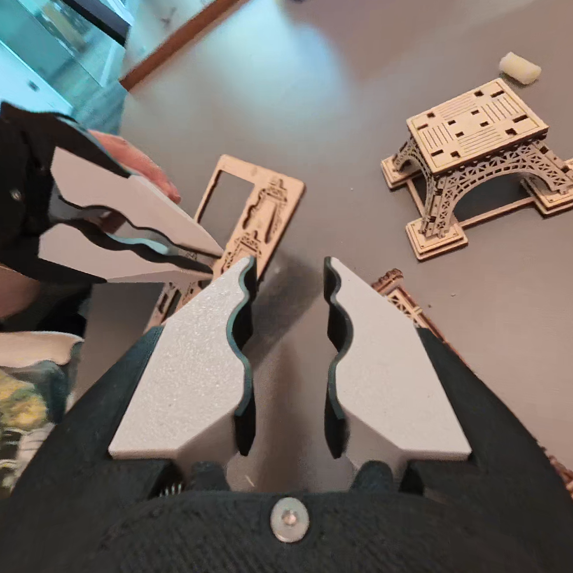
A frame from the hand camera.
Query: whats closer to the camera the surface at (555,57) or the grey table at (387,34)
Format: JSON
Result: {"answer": "surface at (555,57)"}
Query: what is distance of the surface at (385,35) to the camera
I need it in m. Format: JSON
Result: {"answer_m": 0.308}
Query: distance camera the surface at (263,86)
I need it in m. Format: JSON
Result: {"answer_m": 0.384}
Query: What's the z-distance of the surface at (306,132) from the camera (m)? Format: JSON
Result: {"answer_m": 0.292}
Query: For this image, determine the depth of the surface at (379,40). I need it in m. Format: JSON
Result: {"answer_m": 0.308}
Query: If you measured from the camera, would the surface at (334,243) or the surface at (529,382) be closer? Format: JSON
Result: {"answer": "surface at (529,382)"}
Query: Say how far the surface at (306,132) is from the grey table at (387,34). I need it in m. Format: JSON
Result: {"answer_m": 0.124}
